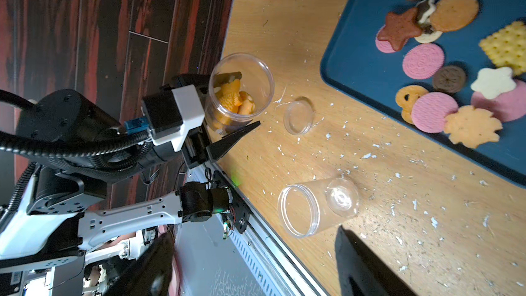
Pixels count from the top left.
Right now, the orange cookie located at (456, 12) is 326 millimeters from the gripper tips.
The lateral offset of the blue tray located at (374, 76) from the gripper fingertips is 183 millimeters right.
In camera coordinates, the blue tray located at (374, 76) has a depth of 319 millimeters.
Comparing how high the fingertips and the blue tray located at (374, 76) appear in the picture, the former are lower.
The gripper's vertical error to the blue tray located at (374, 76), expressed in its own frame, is 4 millimeters up.
